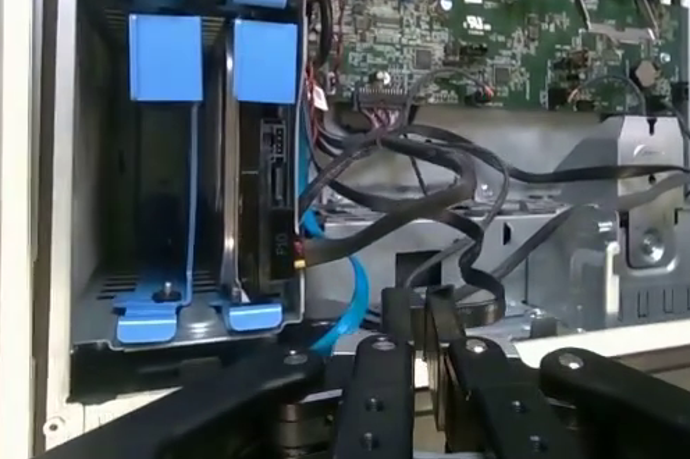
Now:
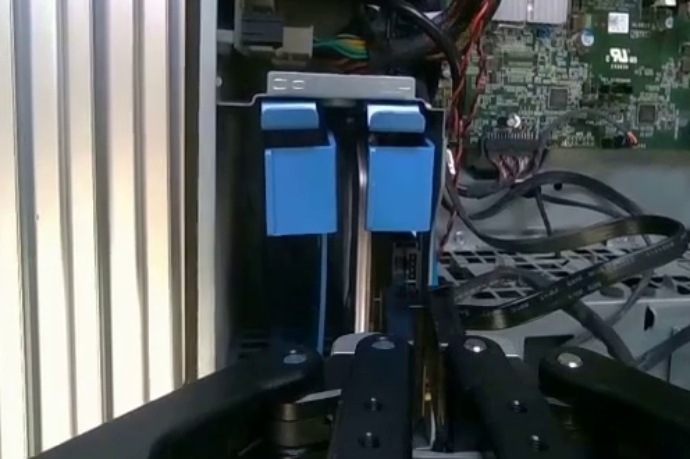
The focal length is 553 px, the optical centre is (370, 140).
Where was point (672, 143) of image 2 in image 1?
[525, 103]
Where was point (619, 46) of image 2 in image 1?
[475, 14]
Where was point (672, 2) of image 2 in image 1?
out of view
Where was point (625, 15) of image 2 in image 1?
out of view
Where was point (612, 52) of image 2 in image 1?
[469, 19]
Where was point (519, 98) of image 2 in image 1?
[388, 56]
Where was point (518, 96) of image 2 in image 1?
[386, 55]
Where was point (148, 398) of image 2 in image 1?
[1, 374]
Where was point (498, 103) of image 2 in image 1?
[369, 61]
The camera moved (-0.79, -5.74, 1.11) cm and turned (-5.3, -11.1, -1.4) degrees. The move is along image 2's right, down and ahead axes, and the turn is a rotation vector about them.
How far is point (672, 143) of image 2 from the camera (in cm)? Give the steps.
Match in image 1: (525, 103)
Lens distortion: small
Corrected for the turn = (525, 103) rotated by (5.3, 11.1, 1.4) degrees = (653, 52)
Parallax in y = 52 − 143 = -91 px
Pixels from centre = 52 − 140 = -88 px
Depth = (focal length × move down − pixels from centre × move ahead) ÷ parallax = (553 × (-5.74) − (-88) × 1.11) ÷ (-91) = (-3174.22 − (-97.68)) ÷ (-91) = -3076.54 ÷ (-91) = 33.8 cm
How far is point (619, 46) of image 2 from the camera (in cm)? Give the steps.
Match in image 1: (475, 14)
Lens distortion: small
Corrected for the turn = (475, 14) rotated by (5.3, 11.1, 1.4) degrees = (600, -46)
Parallax in y = -46 − 46 = -92 px
Pixels from centre = -46 − 140 = -186 px
Depth = (focal length × move down − pixels from centre × move ahead) ÷ parallax = (553 × (-5.74) − (-186) × 1.11) ÷ (-92) = (-3174.22 − (-206.46)) ÷ (-92) = -2967.76 ÷ (-92) = 32.3 cm
